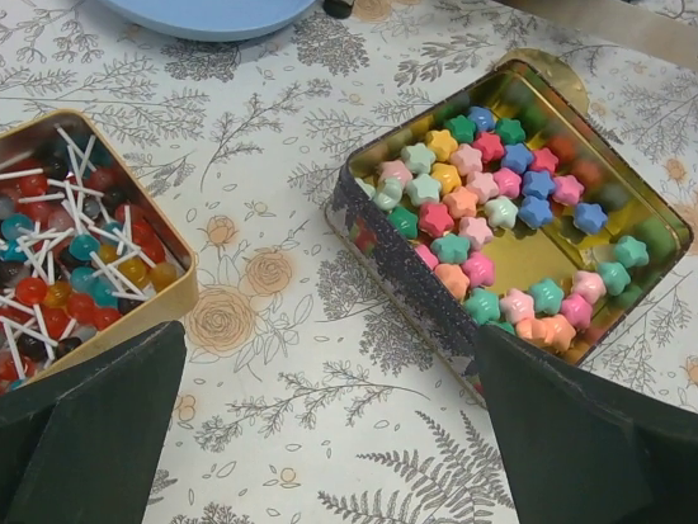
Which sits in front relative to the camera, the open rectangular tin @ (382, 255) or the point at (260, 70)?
The open rectangular tin @ (382, 255).
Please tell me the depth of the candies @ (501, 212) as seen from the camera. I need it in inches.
13 in.
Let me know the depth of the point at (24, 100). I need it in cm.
30 cm.
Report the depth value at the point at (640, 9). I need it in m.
0.36 m.
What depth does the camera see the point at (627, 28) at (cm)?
37 cm.
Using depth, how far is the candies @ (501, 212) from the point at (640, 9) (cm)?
18 cm.
